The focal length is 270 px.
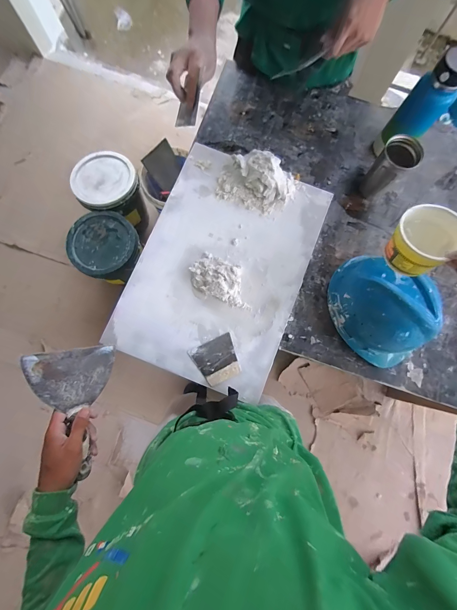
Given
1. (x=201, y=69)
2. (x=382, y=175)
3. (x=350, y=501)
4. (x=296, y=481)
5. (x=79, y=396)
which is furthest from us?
(x=350, y=501)

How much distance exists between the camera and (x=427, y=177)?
0.748 m

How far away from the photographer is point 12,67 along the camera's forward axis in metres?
1.761

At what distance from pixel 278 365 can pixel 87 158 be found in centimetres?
136.4

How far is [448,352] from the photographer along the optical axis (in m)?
0.676

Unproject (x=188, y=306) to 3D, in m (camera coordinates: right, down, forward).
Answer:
(-0.099, 0.004, 0.665)

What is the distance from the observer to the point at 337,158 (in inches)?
29.86

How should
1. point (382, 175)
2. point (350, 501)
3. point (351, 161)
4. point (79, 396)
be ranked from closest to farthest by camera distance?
point (79, 396)
point (382, 175)
point (351, 161)
point (350, 501)

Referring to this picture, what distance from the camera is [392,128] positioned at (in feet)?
2.258

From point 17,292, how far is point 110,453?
1.031 metres

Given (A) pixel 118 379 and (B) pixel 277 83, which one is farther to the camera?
(A) pixel 118 379

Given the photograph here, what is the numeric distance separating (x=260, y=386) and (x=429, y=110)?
2.474 ft

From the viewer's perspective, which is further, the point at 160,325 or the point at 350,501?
the point at 350,501

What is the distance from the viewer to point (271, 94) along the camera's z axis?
2.592ft

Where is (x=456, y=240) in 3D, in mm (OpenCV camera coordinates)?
(349, -99, 407)

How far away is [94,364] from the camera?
479 millimetres

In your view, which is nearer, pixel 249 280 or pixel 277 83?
pixel 249 280

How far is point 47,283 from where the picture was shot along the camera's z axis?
1585mm

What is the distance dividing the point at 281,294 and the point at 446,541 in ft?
1.631

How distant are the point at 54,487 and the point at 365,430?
4.631 ft

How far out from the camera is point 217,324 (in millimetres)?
657

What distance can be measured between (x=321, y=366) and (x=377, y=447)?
18.72 inches

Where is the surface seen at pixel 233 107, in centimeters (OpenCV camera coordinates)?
(1.3, -57.7, 77.7)
